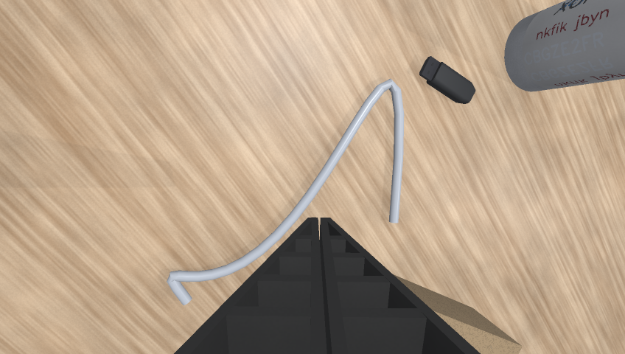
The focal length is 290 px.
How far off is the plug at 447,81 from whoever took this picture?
0.203 meters.

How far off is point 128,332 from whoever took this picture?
0.190 meters.

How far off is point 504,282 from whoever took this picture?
0.253 meters.

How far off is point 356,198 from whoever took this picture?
0.211 meters.

